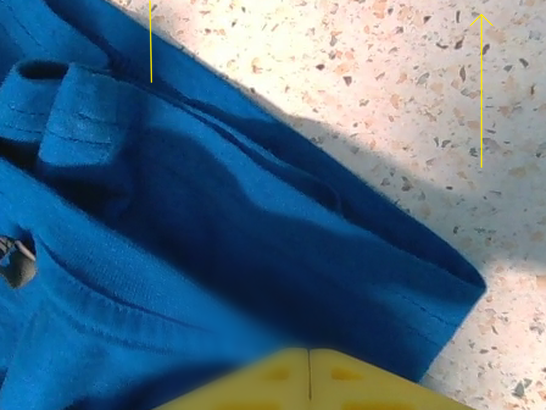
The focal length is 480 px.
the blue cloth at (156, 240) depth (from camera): 13.9 cm
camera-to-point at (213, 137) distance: 13.1 cm
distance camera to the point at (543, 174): 11.2 cm
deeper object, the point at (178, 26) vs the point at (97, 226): the point at (178, 26)
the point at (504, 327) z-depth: 11.9 cm
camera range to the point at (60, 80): 12.6 cm
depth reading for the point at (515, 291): 11.7 cm
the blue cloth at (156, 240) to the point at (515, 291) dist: 9.8 cm
